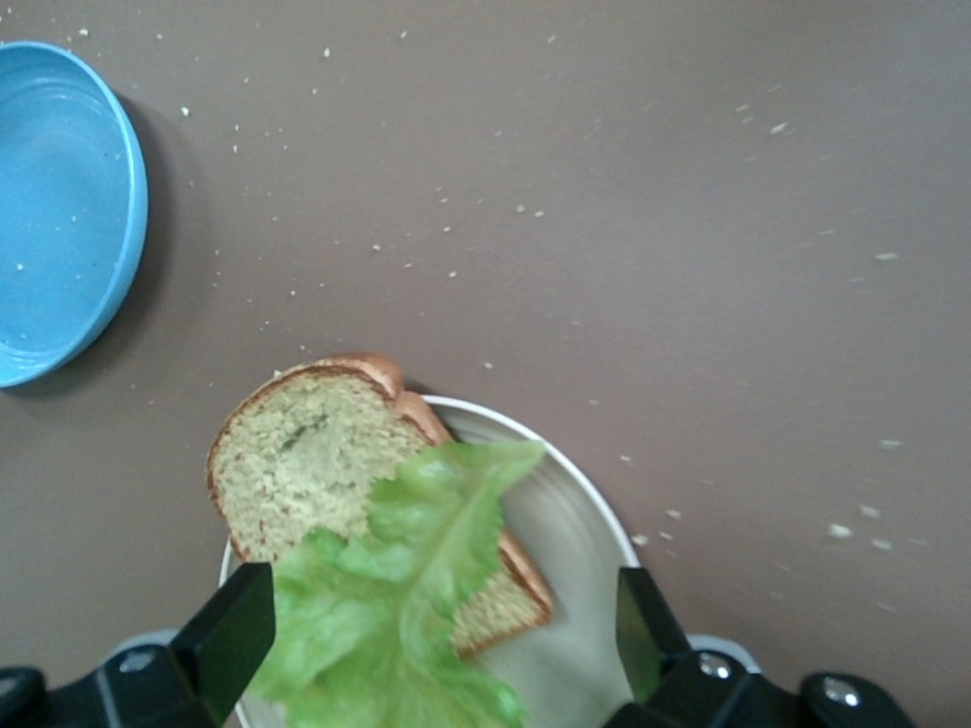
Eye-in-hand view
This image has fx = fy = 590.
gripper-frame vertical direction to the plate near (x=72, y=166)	up
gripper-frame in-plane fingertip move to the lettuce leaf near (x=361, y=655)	29 mm to the left and 33 mm down
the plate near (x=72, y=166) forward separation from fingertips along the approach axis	203 mm
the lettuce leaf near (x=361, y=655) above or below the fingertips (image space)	below
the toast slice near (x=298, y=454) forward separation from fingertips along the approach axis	88 mm
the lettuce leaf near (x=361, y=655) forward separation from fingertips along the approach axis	16 mm
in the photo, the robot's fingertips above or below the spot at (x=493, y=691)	above
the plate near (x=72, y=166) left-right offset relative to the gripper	235 mm to the left
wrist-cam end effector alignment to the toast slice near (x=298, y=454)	70 mm to the left and 13 mm up
